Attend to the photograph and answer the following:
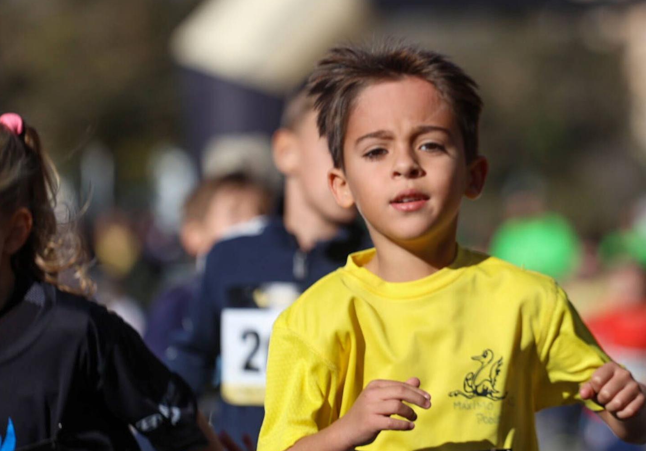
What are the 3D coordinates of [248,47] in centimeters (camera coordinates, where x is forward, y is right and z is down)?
(2626, -67, -160)

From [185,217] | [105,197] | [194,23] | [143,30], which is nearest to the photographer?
[185,217]

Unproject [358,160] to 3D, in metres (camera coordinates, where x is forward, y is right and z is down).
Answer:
(5.40, 0.06, -0.12)

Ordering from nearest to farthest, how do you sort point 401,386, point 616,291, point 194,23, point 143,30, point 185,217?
point 401,386 < point 185,217 < point 616,291 < point 194,23 < point 143,30

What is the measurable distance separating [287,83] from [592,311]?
5.20m

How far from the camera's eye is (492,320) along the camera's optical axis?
531 centimetres

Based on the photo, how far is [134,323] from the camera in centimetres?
2025

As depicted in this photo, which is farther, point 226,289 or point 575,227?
point 575,227

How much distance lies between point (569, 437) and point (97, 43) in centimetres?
3941

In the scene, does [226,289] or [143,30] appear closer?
[226,289]

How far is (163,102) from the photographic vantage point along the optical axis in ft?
216

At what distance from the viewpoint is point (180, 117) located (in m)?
66.5

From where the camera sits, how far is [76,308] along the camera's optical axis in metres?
6.02

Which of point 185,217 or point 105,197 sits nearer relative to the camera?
point 185,217

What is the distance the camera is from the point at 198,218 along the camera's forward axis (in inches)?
470

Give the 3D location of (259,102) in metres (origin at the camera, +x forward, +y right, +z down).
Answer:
(26.72, -0.58, -1.13)

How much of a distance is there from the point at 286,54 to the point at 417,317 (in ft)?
69.5

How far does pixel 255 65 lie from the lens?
86.3 ft

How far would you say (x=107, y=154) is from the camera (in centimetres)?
6860

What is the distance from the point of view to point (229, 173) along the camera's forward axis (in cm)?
1177

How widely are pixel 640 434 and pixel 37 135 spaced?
184cm

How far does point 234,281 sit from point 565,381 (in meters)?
3.05

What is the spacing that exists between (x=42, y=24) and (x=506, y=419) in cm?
4636
